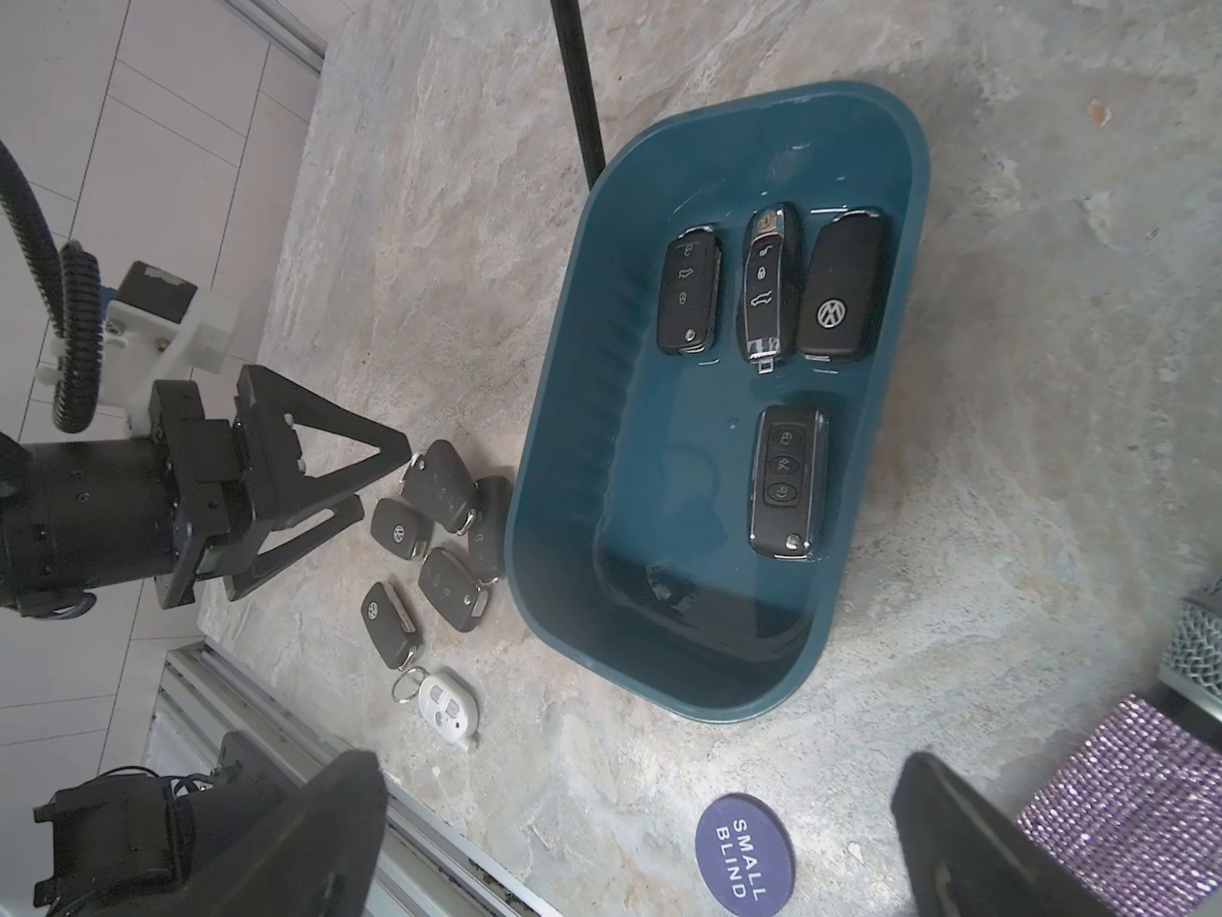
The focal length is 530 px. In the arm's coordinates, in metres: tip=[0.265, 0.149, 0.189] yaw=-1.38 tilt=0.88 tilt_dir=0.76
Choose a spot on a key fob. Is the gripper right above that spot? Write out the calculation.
Key fob: at (848, 260)
Going straight down, the gripper lands at: (856, 670)
Error right in the picture ~ 0.018 m
Error up in the picture ~ 0.173 m
Picture right, in the arm's axes = (cos(yaw), sin(yaw)) = (cos(-1.38), sin(-1.38)) = (0.190, -0.982)
Picture up, in the arm's axes = (-sin(yaw), cos(yaw)) = (0.982, 0.190)
Move = error right * picture right + error up * picture up = 0.018 * (0.190, -0.982) + 0.173 * (0.982, 0.190) = (0.173, 0.015) m
New position = tip + move = (0.265, 0.149) + (0.173, 0.015) = (0.438, 0.164) m
Distance to move = sqrt(0.173**2 + 0.015**2) = 0.174 m
Lined up (within 0.02 m)? 0.174 >= 0.02, so no
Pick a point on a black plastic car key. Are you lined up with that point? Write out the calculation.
Black plastic car key: at (436, 482)
Going straight down, the gripper lands at: (856, 670)
Error right in the picture ~ -0.270 m
Error up in the picture ~ 0.105 m
Picture right, in the arm's axes = (cos(yaw), sin(yaw)) = (cos(-1.38), sin(-1.38)) = (0.190, -0.982)
Picture up, in the arm's axes = (-sin(yaw), cos(yaw)) = (0.982, 0.190)
Move = error right * picture right + error up * picture up = -0.270 * (0.190, -0.982) + 0.105 * (0.982, 0.190) = (0.052, 0.285) m
New position = tip + move = (0.265, 0.149) + (0.052, 0.285) = (0.317, 0.434) m
Distance to move = sqrt(0.052**2 + 0.285**2) = 0.290 m
Lined up (within 0.02 m)? 0.290 >= 0.02, so no
